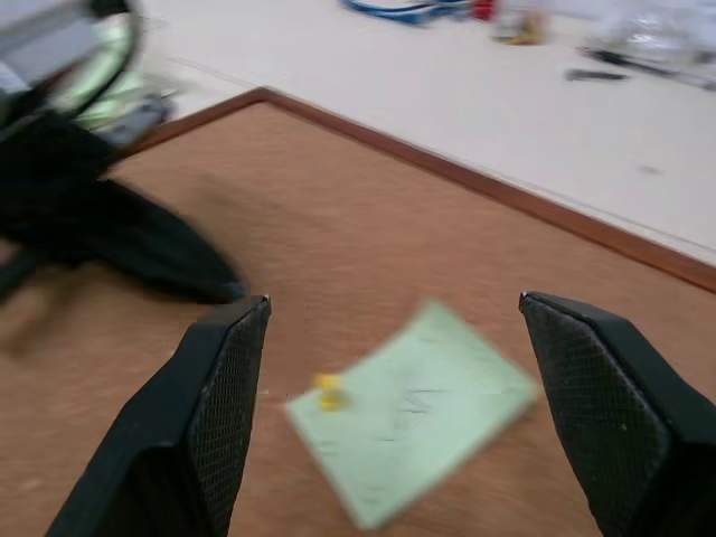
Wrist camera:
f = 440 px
How far apart are point (140, 218) and the yellow pin at (328, 389) in real space, point to point? Report lengths in centimetres. Round it. Digits only.
11
Tell me the distance from the viewpoint to the yellow pin at (328, 389). Report lengths in centimetres. Round it. Digits only.
16
Estimate how far from the lens the green note at (414, 404) is. Report lengths in centimetres. Round it. Digits only.
16
What depth would a depth sensor at the camera report for point (140, 218)? Report lengths in centimetres. Round it. Digits only.
19
Which one is more in the foreground, point (482, 159) or point (590, 459)?
point (590, 459)
Measure how far point (482, 159) and the green note at (414, 404) are from each other. Report lengths in centimetres. Round it. Digits only.
20
